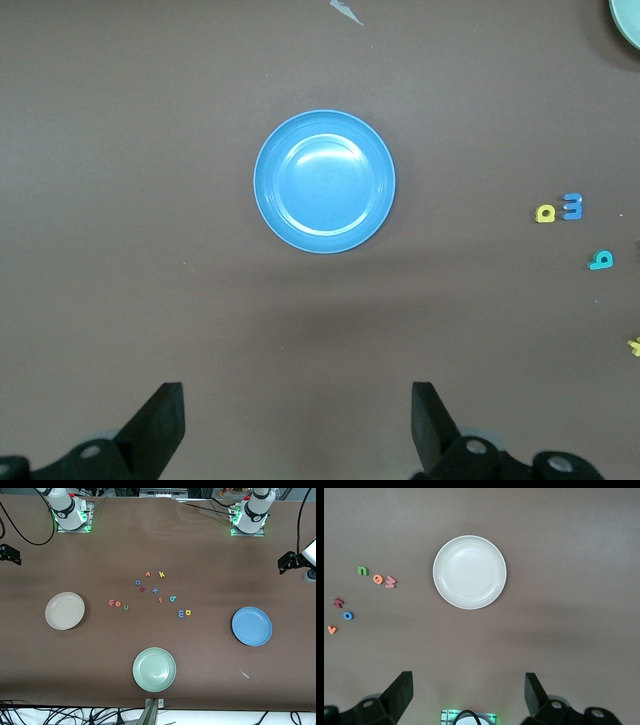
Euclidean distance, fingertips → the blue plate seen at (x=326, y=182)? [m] 0.417 m
